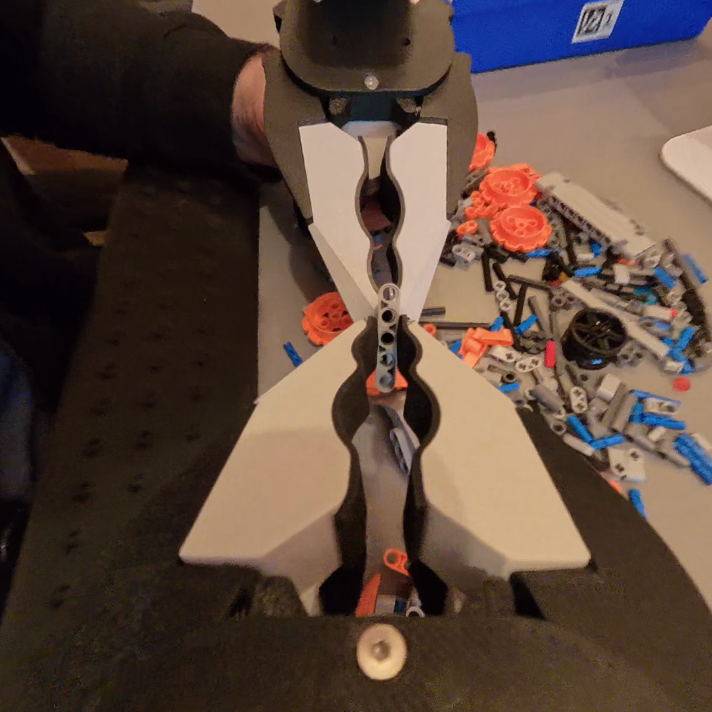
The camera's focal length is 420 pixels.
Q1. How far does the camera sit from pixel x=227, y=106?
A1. 27.8 centimetres

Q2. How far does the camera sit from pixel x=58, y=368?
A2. 24.7 centimetres

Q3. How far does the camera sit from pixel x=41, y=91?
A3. 29.7 centimetres

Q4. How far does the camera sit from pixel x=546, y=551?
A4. 6.2 centimetres

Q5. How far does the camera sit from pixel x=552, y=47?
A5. 39.5 centimetres

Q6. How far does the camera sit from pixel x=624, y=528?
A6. 6.4 centimetres

